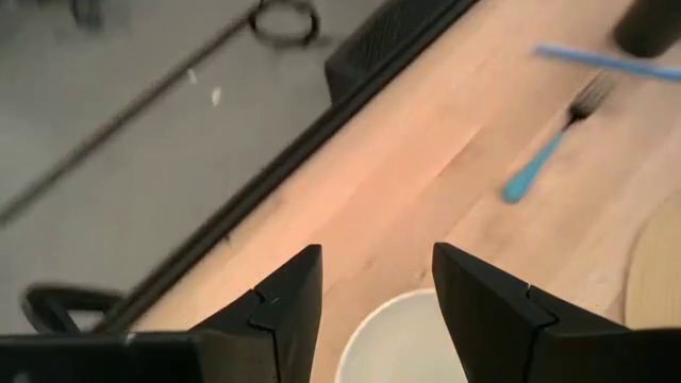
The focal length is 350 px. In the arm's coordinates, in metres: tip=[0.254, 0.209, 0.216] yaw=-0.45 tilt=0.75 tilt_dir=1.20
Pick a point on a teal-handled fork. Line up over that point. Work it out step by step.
Teal-handled fork: at (590, 99)
Spot straight below the gripper: (372, 309)
Gap right in the picture ≈ 0.238 m
Gap up in the picture ≈ 0.209 m
Picture right, in the arm's axes = (cos(yaw), sin(yaw)) = (cos(-0.45), sin(-0.45)) = (0.900, -0.435)
Picture up, in the arm's axes = (-sin(yaw), cos(yaw)) = (0.435, 0.900)
Move = gap right × picture right + gap up × picture up = 0.238 × (0.900, -0.435) + 0.209 × (0.435, 0.900) = (0.305, 0.085) m
Target = tip + move = (0.254, 0.209) + (0.305, 0.085) = (0.559, 0.294) m
Length of the move = √(0.305² + 0.085²) = 0.317 m
Lined up to begin with (within 0.02 m)? 0.317 ≥ 0.02, so no
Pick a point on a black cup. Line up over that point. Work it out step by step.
Black cup: at (649, 27)
Spot straight below the gripper: (372, 309)
Gap right in the picture ≈ 0.293 m
Gap up in the picture ≈ 0.272 m
Picture right, in the arm's axes = (cos(yaw), sin(yaw)) = (cos(-0.45), sin(-0.45)) = (0.900, -0.435)
Picture up, in the arm's axes = (-sin(yaw), cos(yaw)) = (0.435, 0.900)
Move = gap right × picture right + gap up × picture up = 0.293 × (0.900, -0.435) + 0.272 × (0.435, 0.900) = (0.382, 0.117) m
Target = tip + move = (0.254, 0.209) + (0.382, 0.117) = (0.636, 0.326) m
Length of the move = √(0.382² + 0.117²) = 0.400 m
Lined up to begin with (within 0.02 m)? 0.400 ≥ 0.02, so no
